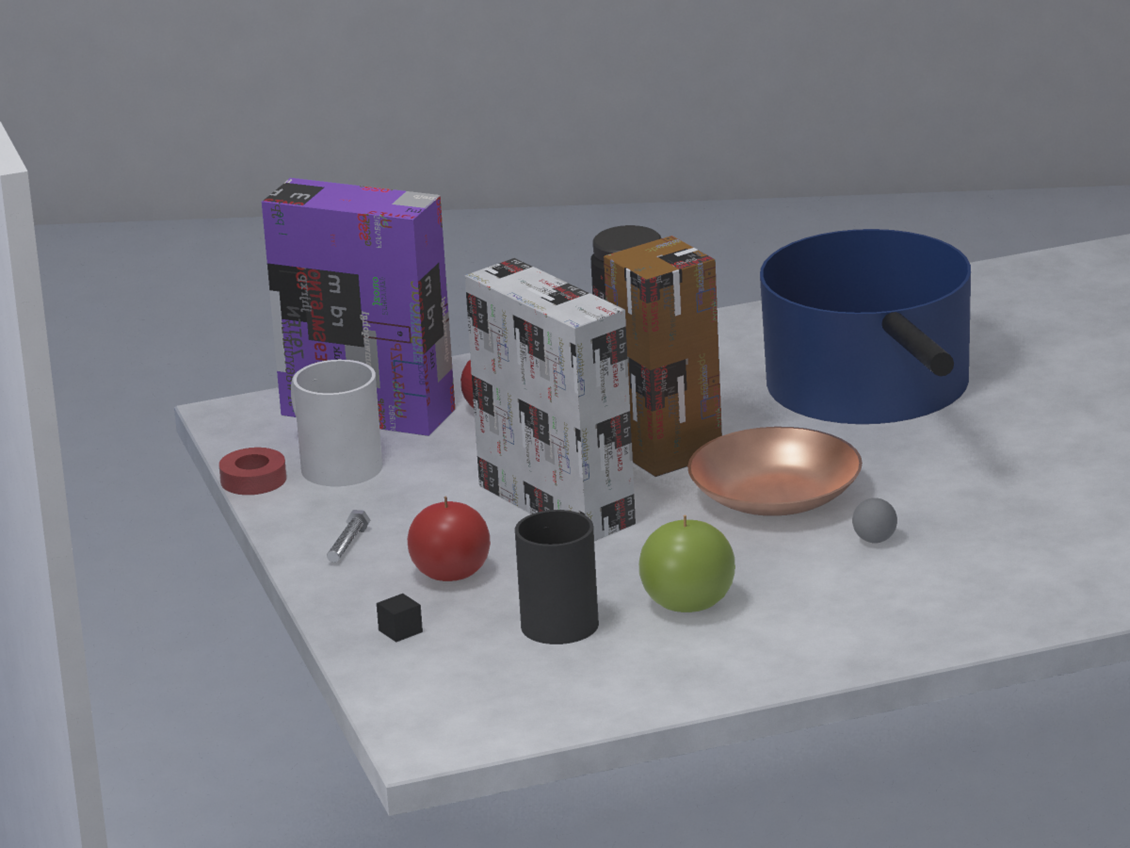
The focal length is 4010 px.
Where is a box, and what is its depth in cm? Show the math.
Position in the image: (551, 395)
Endpoints: (543, 271), (559, 509)
Apparent size = √((559 − 543)² + (509 − 271)²) = 239 px
True size ≈ 21.3 cm
Depth = focal length × true size ÷ apparent size = 4010 × 21.3 ÷ 239 = 357.4 cm
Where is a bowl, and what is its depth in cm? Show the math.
Position in the image: (775, 469)
Endpoints: (688, 471), (859, 471)
Apparent size = 859 − 688 = 171 px
True size ≈ 15.4 cm
Depth = focal length × true size ÷ apparent size = 4010 × 15.4 ÷ 171 = 361.1 cm
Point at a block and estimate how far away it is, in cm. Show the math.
Position in the image: (399, 617)
Endpoints: (378, 625), (420, 609)
Apparent size = √((420 − 378)² + (625 − 609)²) = 45 px
True size ≈ 4.0 cm
Depth = focal length × true size ÷ apparent size = 4010 × 4.0 ÷ 45 = 356.4 cm
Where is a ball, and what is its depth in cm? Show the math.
Position in the image: (875, 520)
Endpoints: (874, 497), (874, 542)
Apparent size = 542 − 497 = 45 px
True size ≈ 3.9 cm
Depth = focal length × true size ÷ apparent size = 4010 × 3.9 ÷ 45 = 347.5 cm
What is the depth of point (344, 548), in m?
3.569
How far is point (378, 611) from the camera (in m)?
3.438
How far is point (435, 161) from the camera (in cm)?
618.1
